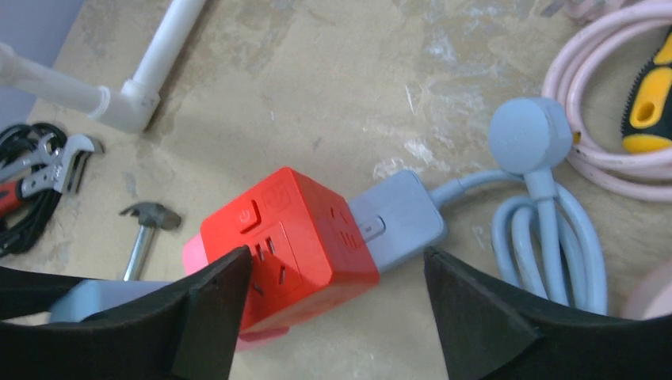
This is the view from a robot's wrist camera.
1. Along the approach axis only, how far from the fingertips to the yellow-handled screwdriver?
4.9 cm
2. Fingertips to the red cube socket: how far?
2.6 cm
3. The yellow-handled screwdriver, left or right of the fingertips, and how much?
Right 14.1 cm
